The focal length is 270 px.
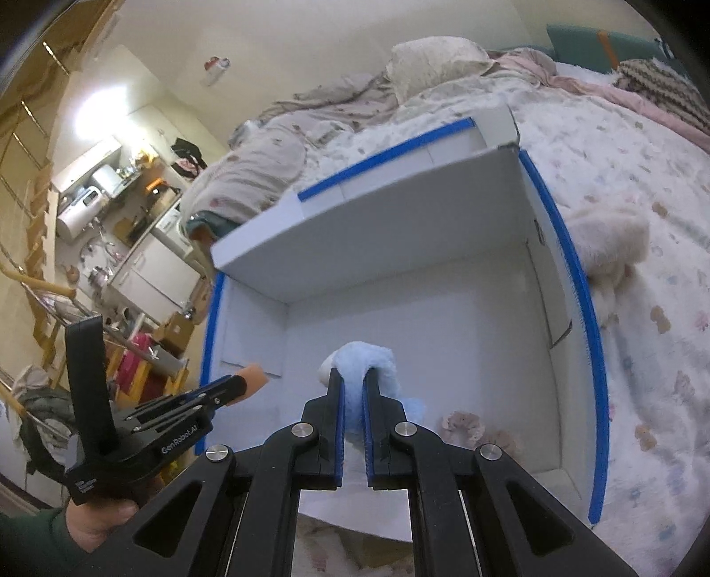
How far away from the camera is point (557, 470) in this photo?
0.477ft

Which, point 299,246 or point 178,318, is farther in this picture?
point 178,318

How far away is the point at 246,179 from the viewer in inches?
24.05

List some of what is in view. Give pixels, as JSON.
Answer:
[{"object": "blue plush", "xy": [359, 360]}]

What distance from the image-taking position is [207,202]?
1.744ft

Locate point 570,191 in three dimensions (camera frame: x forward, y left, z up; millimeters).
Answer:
(270, -310, 165)

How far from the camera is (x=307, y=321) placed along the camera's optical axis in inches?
14.11

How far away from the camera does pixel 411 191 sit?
0.189 m

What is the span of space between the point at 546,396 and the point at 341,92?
151.7 centimetres

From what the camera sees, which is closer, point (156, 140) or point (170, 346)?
point (170, 346)

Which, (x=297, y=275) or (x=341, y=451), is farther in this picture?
(x=297, y=275)

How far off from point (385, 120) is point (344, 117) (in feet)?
0.822

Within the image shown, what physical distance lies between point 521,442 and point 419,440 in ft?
0.565

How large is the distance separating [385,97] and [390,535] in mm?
1433

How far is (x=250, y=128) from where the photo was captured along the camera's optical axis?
3.072ft

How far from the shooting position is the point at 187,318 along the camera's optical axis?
6.601 feet

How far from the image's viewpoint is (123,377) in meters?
1.346

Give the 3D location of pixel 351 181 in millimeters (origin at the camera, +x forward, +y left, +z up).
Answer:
(421, 2, 211)
